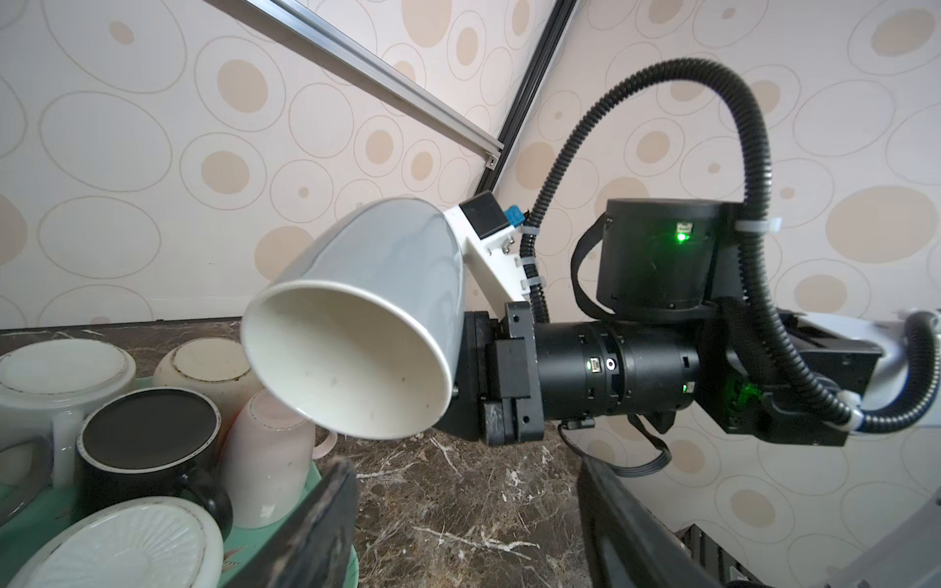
(1) With respect to the white mug at [269, 452], does a rightward slide of the gripper in the camera image move it away from it or toward it?
[1] toward it
[2] away from it
Solution: 2
(2) From the camera's view, is it false that the black mug at [145, 444] is to the left of the gripper?
[1] no
[2] yes
Solution: 1
(3) If we cropped this photo down to only its right half, would the white mug at [269, 452] still be in it?
[1] no
[2] yes
Solution: 1
